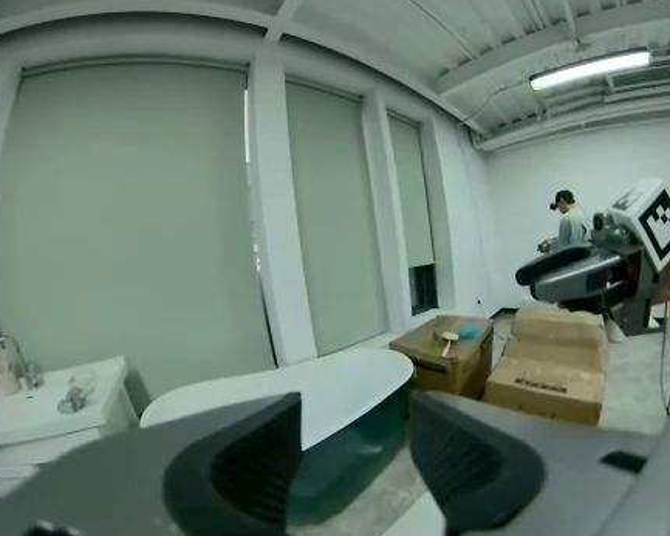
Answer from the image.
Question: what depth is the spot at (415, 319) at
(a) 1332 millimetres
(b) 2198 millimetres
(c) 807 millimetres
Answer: (b)

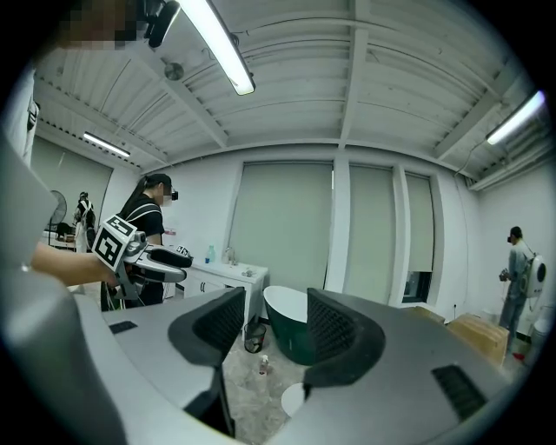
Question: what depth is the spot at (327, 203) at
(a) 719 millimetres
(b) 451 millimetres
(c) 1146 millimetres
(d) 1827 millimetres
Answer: (d)

